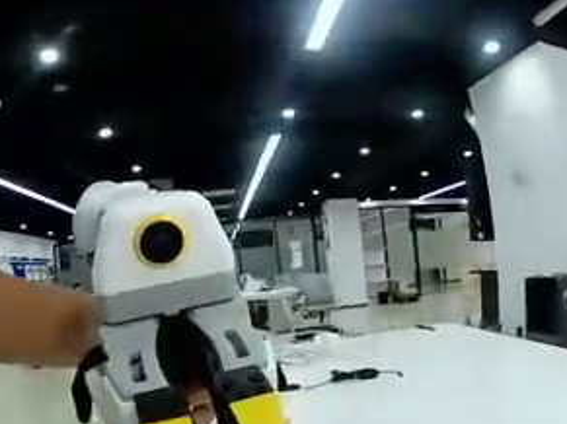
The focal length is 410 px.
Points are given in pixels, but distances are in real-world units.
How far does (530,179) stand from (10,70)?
4001 mm

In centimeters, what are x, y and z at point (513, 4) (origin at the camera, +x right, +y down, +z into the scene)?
(167.1, -157.3, 235.2)

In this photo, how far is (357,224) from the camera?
5806 mm

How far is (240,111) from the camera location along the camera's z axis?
392.4 centimetres

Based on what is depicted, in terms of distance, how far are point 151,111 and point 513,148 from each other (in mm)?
3174

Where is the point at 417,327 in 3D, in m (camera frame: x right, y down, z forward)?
(0.630, 0.504, 1.769)

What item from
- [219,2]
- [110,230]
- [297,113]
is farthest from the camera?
[297,113]

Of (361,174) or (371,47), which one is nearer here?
(371,47)

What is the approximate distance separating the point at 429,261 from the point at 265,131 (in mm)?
3058

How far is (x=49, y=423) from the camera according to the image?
286.8 cm

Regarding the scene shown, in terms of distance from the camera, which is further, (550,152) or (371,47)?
(371,47)

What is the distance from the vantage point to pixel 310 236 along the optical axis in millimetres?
5931

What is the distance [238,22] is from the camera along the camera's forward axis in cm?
264.3

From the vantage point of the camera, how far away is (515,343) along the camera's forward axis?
4.108 ft

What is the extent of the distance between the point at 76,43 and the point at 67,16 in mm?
318

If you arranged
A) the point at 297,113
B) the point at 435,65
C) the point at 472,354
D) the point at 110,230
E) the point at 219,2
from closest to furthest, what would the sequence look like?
the point at 110,230
the point at 472,354
the point at 219,2
the point at 435,65
the point at 297,113

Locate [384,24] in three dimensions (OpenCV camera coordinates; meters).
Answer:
(0.766, -1.403, 2.746)

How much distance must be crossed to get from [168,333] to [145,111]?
378.0 cm

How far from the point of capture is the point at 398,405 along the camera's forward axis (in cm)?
83.2

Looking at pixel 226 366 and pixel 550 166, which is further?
pixel 550 166

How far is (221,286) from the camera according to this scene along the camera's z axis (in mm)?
217

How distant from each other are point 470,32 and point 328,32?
1.211 meters

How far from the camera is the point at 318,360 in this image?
4.381 ft
